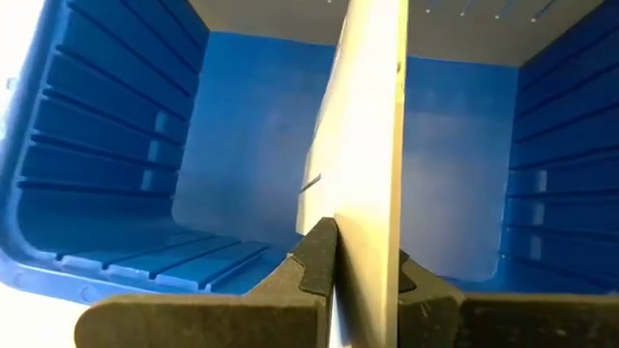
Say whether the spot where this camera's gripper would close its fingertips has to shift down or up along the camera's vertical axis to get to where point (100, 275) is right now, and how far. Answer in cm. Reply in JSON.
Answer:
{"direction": "down", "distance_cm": 3.8}

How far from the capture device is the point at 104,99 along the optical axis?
0.843 feet

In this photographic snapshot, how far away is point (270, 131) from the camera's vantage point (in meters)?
0.340

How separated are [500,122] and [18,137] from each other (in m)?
0.411

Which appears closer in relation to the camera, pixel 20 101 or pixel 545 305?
pixel 545 305

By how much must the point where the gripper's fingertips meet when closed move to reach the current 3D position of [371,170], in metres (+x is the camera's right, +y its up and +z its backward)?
(0.003, 0.020, 0.040)

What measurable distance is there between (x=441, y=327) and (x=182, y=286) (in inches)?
6.69

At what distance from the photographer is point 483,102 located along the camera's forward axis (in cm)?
33.3

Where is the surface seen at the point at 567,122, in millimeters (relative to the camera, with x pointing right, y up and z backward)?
(214, 45, -259)

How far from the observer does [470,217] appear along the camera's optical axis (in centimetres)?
32.2

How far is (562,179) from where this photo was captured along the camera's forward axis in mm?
257

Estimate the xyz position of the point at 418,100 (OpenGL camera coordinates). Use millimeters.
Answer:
(116, 83, -339)

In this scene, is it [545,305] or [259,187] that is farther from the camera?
[259,187]

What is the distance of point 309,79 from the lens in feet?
1.117

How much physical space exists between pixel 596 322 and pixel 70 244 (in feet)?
0.852

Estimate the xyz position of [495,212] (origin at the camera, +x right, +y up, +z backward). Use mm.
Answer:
(191, -37, -322)

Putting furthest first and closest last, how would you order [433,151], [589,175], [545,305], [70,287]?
[433,151] > [589,175] > [70,287] > [545,305]

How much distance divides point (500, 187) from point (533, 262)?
0.083 meters

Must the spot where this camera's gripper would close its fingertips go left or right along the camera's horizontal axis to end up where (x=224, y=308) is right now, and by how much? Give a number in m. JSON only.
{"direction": "left", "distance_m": 0.020}

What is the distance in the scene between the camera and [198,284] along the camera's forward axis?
17.9cm

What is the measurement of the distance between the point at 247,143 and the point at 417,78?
199mm

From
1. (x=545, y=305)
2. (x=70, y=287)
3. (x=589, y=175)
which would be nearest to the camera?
(x=545, y=305)

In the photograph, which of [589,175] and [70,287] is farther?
[589,175]

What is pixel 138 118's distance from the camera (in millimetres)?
292

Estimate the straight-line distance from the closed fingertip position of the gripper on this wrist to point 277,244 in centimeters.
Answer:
21.5

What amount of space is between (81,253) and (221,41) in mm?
269

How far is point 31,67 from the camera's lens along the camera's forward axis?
0.200m
